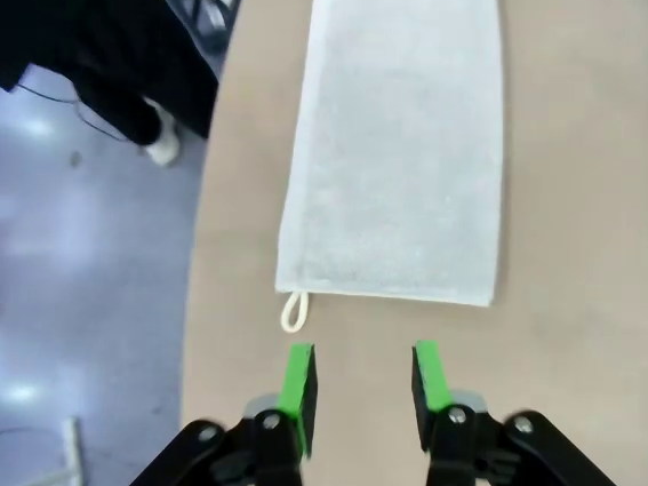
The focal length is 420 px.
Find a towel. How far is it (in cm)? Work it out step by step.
Position in the image: (394, 146)
Endpoints: (296, 126), (503, 141)
Apparent size = √((503 - 296)² + (141 - 126)²) = 208 px
Real size ≈ 17.8 cm
Depth = focal length × real size / apparent size = 420 × 17.8 / 208 = 35.9 cm
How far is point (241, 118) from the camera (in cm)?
36.3
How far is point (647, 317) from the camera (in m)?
0.290
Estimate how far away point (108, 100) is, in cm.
89.7
